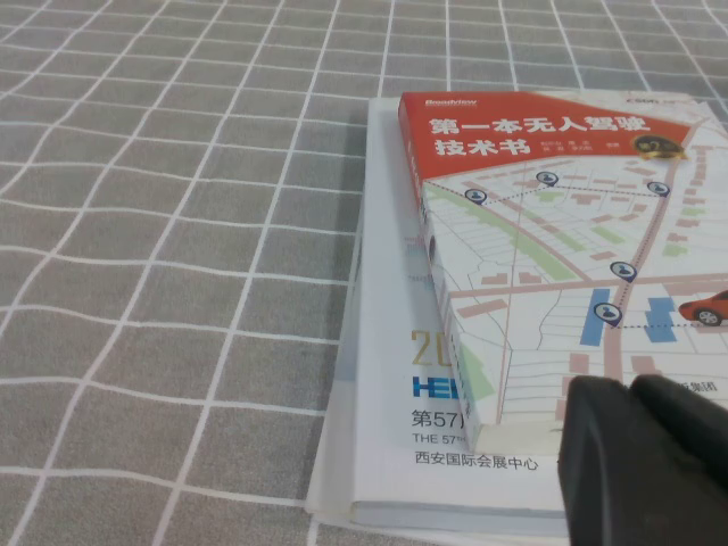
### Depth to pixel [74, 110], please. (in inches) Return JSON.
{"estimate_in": 18.3}

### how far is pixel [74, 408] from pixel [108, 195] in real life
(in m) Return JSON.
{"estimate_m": 0.153}

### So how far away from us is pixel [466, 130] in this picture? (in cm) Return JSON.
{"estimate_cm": 37.9}

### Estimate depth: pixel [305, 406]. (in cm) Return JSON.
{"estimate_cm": 28.1}

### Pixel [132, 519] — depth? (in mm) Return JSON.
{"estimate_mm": 243}

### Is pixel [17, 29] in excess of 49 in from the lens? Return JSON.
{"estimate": false}

